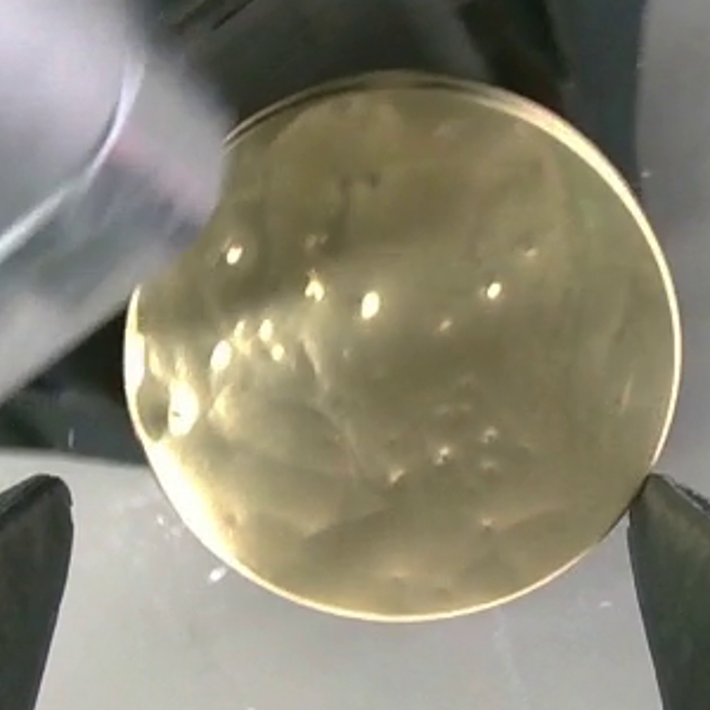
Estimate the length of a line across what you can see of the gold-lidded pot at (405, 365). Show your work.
Actual size ≈ 8.2 cm
Edges: (268, 586), (555, 116)
Size in the image = sqrt((555 - 268)^2 + (586 - 116)^2) = 551 px
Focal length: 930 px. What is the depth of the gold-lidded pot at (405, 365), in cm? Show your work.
Depth = focal length * actual size / size in the image = 930 * 8.2 / 551 = 13.8 cm
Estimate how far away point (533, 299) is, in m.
0.131
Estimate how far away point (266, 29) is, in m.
0.189
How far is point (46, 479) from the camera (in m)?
0.140
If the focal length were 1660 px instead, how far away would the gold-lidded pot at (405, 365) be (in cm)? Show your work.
Depth = focal length * actual size / size in the image = 1660 * 8.2 / 551 = 24.7 cm
